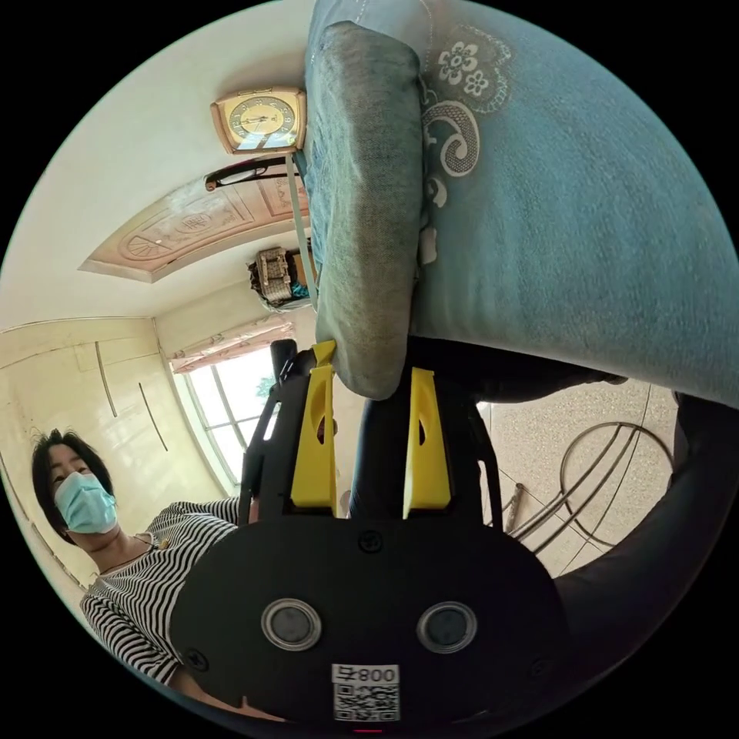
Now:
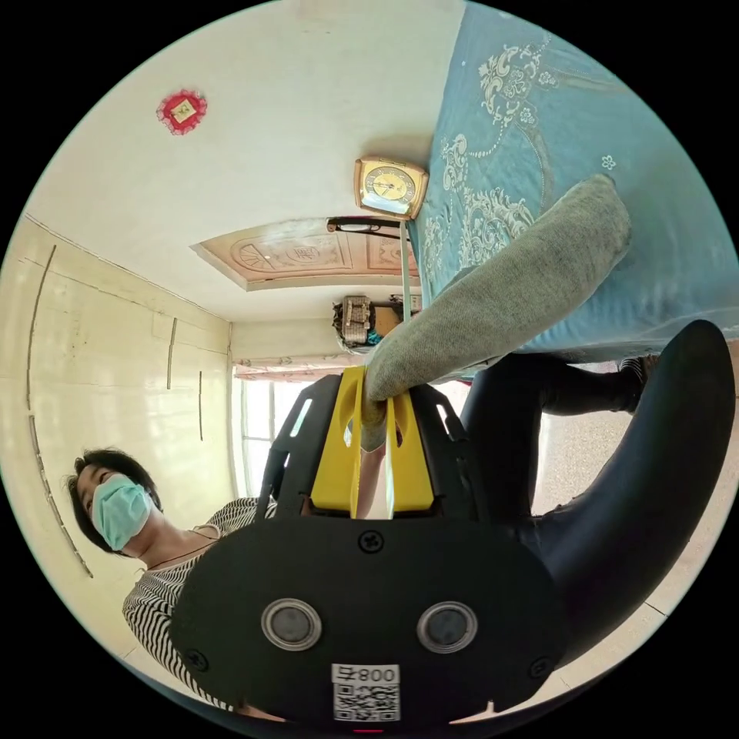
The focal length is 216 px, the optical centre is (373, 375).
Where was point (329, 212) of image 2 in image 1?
[202, 170]
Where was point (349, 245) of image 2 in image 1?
[242, 197]
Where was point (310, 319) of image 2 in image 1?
[229, 286]
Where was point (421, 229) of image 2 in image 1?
[309, 159]
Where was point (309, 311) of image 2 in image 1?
[225, 279]
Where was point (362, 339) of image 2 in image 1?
[287, 294]
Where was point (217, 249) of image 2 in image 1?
[105, 255]
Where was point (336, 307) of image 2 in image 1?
[251, 267]
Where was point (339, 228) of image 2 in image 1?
[219, 183]
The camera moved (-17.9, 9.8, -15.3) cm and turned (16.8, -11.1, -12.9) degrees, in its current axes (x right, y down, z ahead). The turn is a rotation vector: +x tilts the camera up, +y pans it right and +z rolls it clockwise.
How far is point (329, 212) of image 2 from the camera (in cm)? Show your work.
Same point in image 1: (202, 170)
Lens distortion: too large to triangulate
Estimated depth ~ 100.5 cm
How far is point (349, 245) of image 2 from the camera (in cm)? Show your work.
Same point in image 1: (242, 197)
Lens distortion: too large to triangulate
Estimated depth ~ 144.2 cm
